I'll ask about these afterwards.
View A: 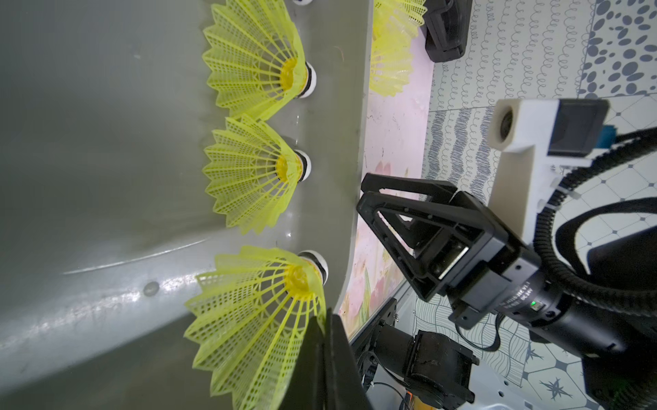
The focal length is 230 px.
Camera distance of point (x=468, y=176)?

That's 57.8 cm.

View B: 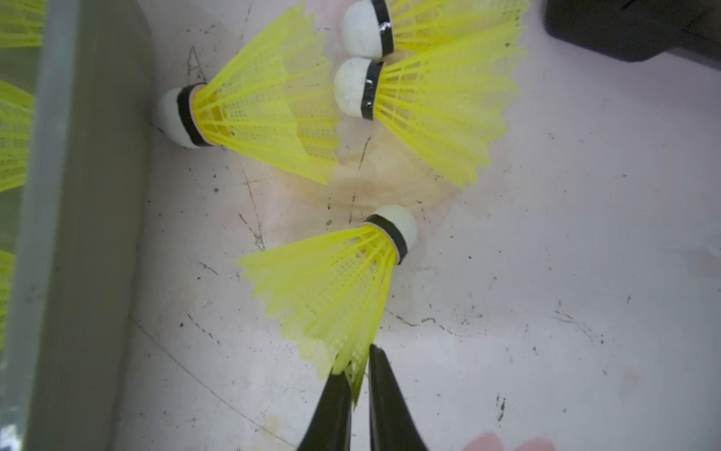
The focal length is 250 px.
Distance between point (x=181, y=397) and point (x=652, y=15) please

roughly 29.7 cm

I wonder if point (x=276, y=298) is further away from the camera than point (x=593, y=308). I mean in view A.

no

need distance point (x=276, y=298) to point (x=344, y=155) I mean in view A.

Roughly 11.4 cm.

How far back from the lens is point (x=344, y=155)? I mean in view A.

Roughly 18.6 cm.

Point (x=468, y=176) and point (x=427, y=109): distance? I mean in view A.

Roughly 19.4 cm in a straight line.

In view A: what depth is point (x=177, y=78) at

Depth: 12.6 cm.

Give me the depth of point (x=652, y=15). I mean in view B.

The depth is 12.6 cm.

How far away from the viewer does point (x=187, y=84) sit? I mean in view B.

Its depth is about 13.0 cm.

